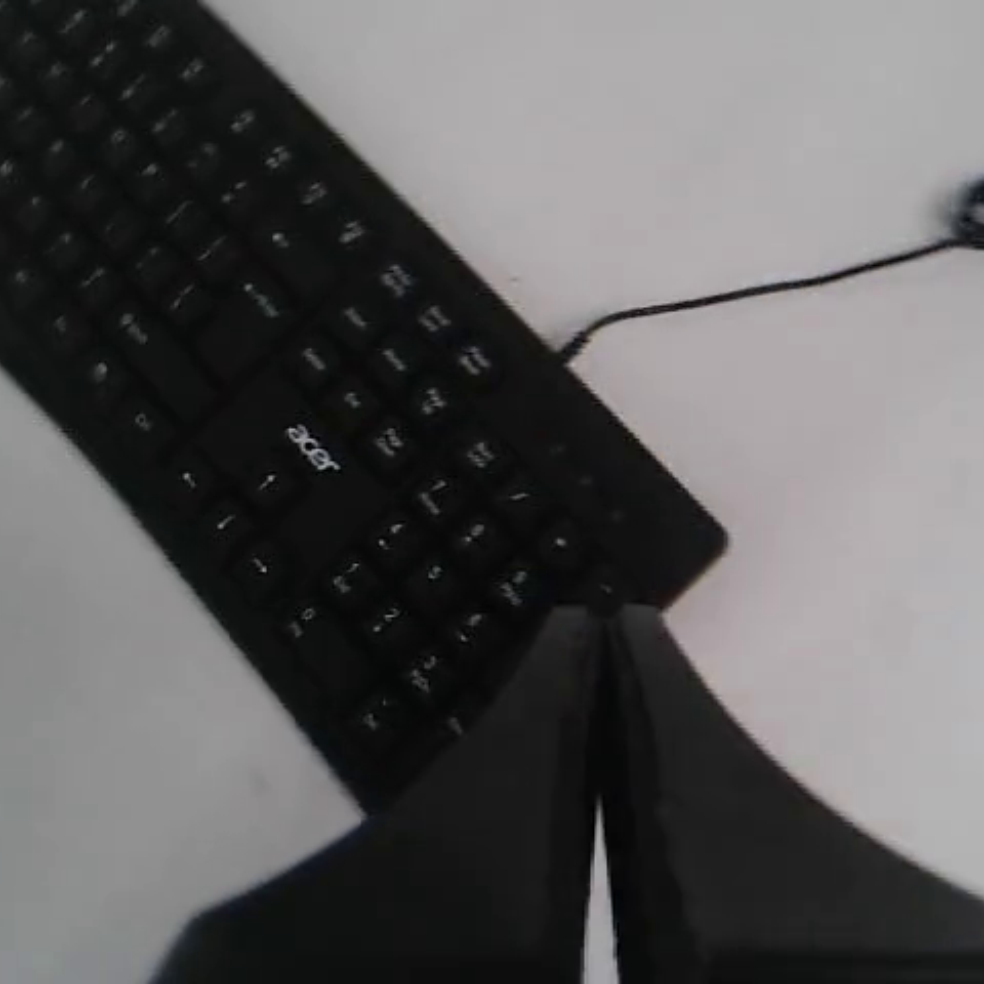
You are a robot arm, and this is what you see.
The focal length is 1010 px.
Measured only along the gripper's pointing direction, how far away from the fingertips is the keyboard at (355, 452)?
~8.0 in
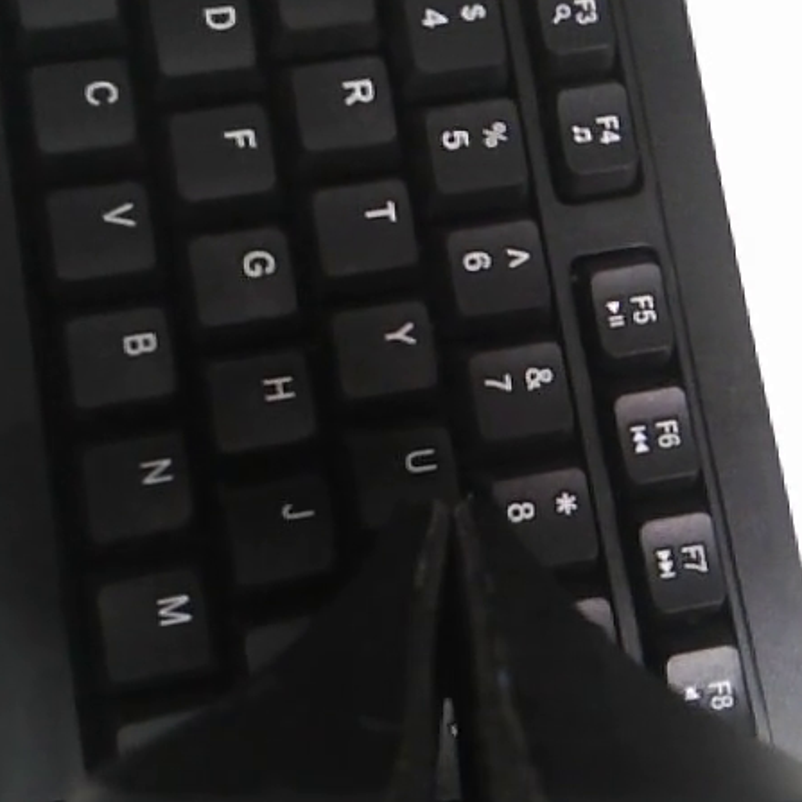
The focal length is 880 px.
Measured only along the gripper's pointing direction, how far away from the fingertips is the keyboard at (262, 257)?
~1.1 in
